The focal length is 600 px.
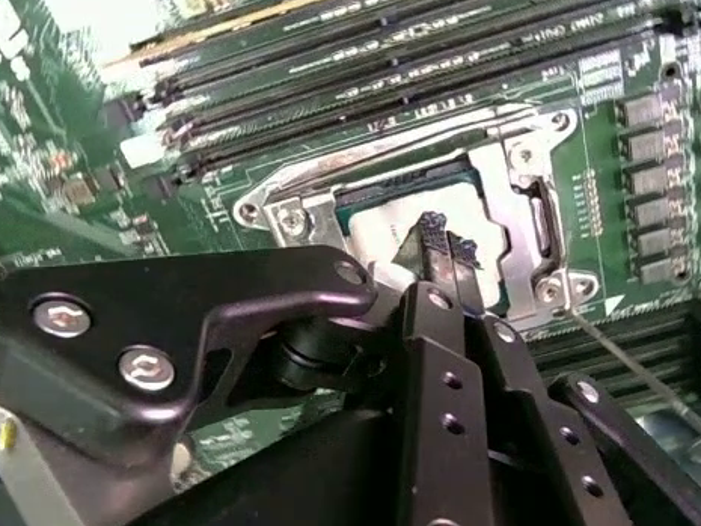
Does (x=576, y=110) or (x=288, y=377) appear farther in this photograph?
(x=576, y=110)

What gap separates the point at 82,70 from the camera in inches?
6.56

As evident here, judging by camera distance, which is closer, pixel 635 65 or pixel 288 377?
pixel 288 377

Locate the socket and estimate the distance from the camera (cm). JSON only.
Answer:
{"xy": [517, 211], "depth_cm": 17.3}

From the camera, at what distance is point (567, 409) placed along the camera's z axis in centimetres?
9.9

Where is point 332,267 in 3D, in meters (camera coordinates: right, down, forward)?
(-0.003, 0.001, 0.111)

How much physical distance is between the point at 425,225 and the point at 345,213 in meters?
0.028

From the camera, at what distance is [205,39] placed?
0.159m

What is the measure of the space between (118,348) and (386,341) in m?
0.053

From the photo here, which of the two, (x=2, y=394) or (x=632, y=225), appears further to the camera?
(x=632, y=225)

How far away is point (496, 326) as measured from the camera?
123 mm

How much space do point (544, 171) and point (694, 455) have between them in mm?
115

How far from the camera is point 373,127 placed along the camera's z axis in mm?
169

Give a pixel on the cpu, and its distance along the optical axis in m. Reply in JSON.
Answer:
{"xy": [389, 220], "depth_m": 0.175}

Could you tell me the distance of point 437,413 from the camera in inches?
3.17

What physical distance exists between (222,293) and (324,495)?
3.5 cm

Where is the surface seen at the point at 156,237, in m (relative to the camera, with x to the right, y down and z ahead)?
(-0.059, -0.008, 0.188)

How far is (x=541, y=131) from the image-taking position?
0.168 metres

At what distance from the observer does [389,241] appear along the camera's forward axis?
6.99 inches
